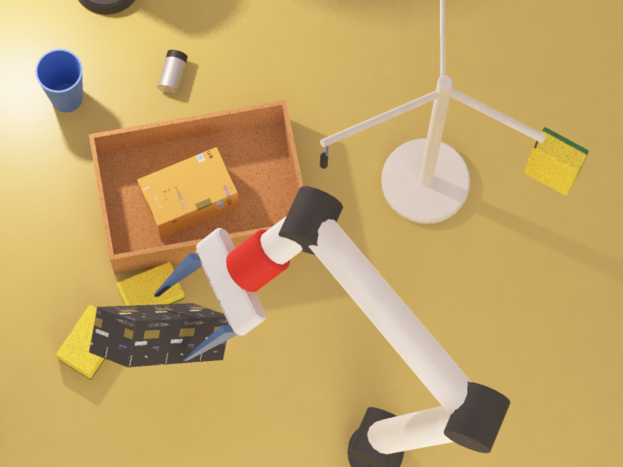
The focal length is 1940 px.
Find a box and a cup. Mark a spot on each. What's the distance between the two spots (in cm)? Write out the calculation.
Box: at (188, 192), depth ~ 288.7 cm
Cup: at (61, 79), depth ~ 299.1 cm
Offset across the image ~ 27.0 cm
Depth offset = 299.1 - 288.7 = 10.4 cm
Distance = sqrt(offset across the image**2 + depth offset**2) = sqrt(27.0**2 + 10.4**2) = 28.9 cm
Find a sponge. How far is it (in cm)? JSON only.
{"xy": [148, 285], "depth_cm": 288.7}
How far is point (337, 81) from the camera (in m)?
3.02
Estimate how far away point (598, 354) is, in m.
2.89
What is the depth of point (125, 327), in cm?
255.8
